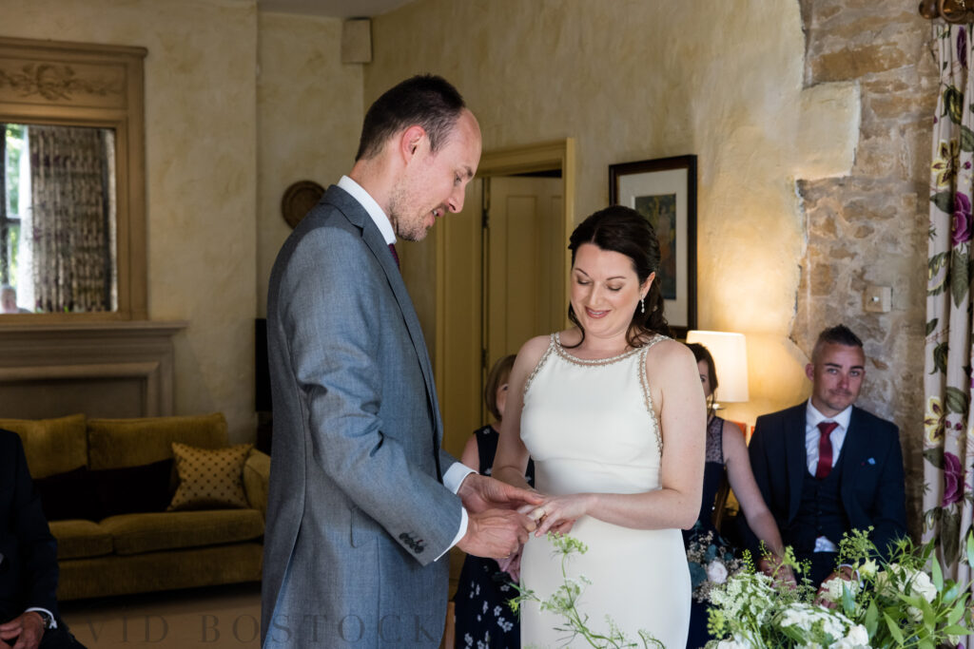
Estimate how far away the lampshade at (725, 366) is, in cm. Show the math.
Endpoints: (717, 331), (717, 403)
Actual span ≈ 30.6 cm
Span in the image = 403 − 331 = 72 px
Focal length ≈ 1000 px
Depth = focal length × actual span / span in the image = 1000 × 30.6 / 72 = 425.0 cm
